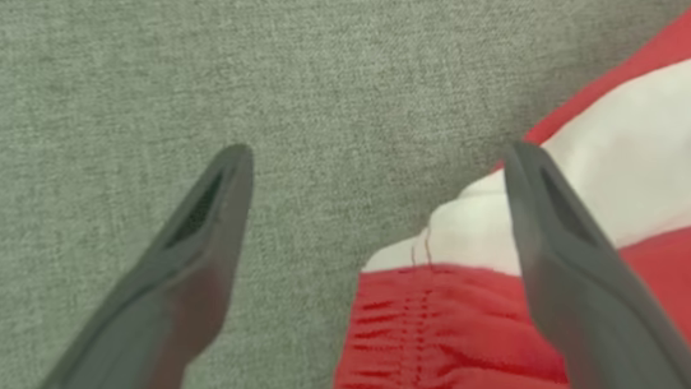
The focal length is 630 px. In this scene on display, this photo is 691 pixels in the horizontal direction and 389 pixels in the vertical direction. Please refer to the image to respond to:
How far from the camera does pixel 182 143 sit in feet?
0.470

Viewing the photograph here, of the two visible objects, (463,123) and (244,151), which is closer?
(244,151)

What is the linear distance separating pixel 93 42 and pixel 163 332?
8.9cm

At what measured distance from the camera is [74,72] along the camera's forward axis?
0.141 m

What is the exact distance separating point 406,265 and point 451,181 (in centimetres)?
3.8

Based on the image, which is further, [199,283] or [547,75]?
[547,75]

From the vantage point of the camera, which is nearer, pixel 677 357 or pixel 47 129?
pixel 677 357

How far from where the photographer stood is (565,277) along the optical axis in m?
0.076

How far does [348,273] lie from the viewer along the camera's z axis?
0.148m

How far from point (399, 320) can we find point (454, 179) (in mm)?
46

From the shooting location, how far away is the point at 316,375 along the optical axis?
14.6 cm

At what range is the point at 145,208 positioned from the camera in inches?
5.55

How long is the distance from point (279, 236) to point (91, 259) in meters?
0.041

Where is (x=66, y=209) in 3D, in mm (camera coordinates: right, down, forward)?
(-61, 3, 138)

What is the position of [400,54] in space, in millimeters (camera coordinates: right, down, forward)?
(14, -36, 154)

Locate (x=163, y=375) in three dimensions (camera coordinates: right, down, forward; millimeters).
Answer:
(-22, 22, 78)

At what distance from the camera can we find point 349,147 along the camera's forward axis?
15.0cm

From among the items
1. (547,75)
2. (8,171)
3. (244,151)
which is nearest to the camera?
(244,151)

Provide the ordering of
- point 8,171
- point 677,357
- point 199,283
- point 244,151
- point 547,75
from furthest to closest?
1. point 547,75
2. point 8,171
3. point 244,151
4. point 199,283
5. point 677,357

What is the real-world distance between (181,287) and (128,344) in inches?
0.41

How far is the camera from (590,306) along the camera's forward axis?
2.84 inches

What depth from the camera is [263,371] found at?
14.4 cm

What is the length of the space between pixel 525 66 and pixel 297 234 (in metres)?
0.074
